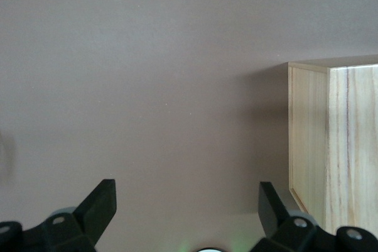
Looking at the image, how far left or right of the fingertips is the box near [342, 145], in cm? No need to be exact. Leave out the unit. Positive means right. 25
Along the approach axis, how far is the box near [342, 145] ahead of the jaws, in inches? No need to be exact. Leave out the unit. 10
